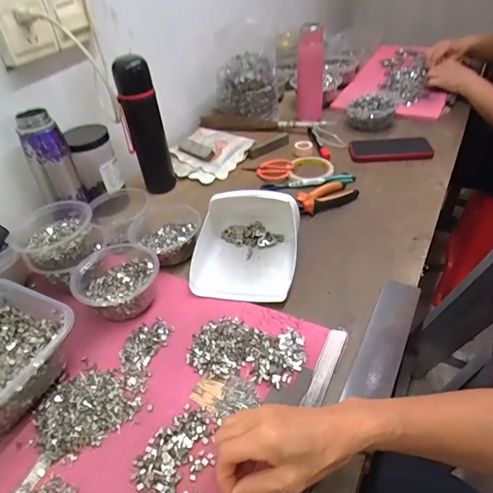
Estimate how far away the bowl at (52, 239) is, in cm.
58.8
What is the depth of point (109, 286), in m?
0.536
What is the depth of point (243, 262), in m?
0.562
